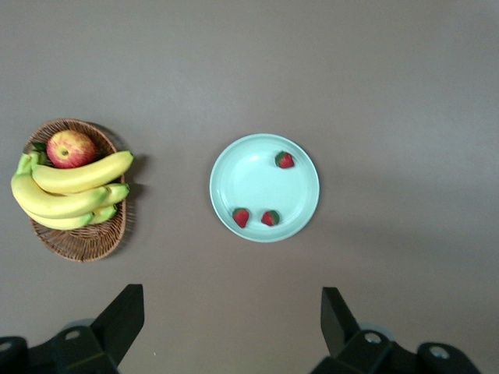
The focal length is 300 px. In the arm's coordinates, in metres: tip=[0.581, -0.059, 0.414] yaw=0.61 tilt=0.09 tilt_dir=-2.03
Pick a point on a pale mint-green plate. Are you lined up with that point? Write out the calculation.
Pale mint-green plate: at (246, 179)
Where the gripper would land: (264, 194)
Offset right in the picture ≈ -0.033 m
Offset up in the picture ≈ 0.028 m
Picture right, in the arm's axes = (cos(yaw), sin(yaw)) = (cos(0.61), sin(0.61)) = (0.820, 0.573)
Picture up, in the arm's axes = (-sin(yaw), cos(yaw)) = (-0.573, 0.820)
Move = offset right × picture right + offset up × picture up = -0.033 × (0.820, 0.573) + 0.028 × (-0.573, 0.820) = (-0.043, 0.004) m
Target = tip + move = (0.581, -0.059) + (-0.043, 0.004) = (0.538, -0.055) m
Length of the move = √((-0.043)² + 0.004²) = 0.043 m
Lined up (within 0.02 m)? 0.043 ≥ 0.02, so no
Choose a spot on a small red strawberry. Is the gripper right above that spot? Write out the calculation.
Small red strawberry: at (284, 161)
Where the gripper would land: (264, 194)
Offset right in the picture ≈ 0.038 m
Offset up in the picture ≈ 0.061 m
Picture right, in the arm's axes = (cos(yaw), sin(yaw)) = (cos(0.61), sin(0.61)) = (0.820, 0.573)
Picture up, in the arm's axes = (-sin(yaw), cos(yaw)) = (-0.573, 0.820)
Move = offset right × picture right + offset up × picture up = 0.038 × (0.820, 0.573) + 0.061 × (-0.573, 0.820) = (-0.004, 0.072) m
Target = tip + move = (0.581, -0.059) + (-0.004, 0.072) = (0.577, 0.013) m
Length of the move = √((-0.004)² + 0.072²) = 0.072 m
Lined up (within 0.02 m)? 0.072 ≥ 0.02, so no
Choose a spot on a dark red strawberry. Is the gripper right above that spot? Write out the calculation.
Dark red strawberry: at (270, 218)
Where the gripper would land: (264, 194)
Offset right in the picture ≈ 0.012 m
Offset up in the picture ≈ -0.042 m
Picture right, in the arm's axes = (cos(yaw), sin(yaw)) = (cos(0.61), sin(0.61)) = (0.820, 0.573)
Picture up, in the arm's axes = (-sin(yaw), cos(yaw)) = (-0.573, 0.820)
Move = offset right × picture right + offset up × picture up = 0.012 × (0.820, 0.573) + (-0.042) × (-0.573, 0.820) = (0.034, -0.028) m
Target = tip + move = (0.581, -0.059) + (0.034, -0.028) = (0.615, -0.087) m
Length of the move = √(0.034² + (-0.028)²) = 0.044 m
Lined up (within 0.02 m)? 0.044 ≥ 0.02, so no
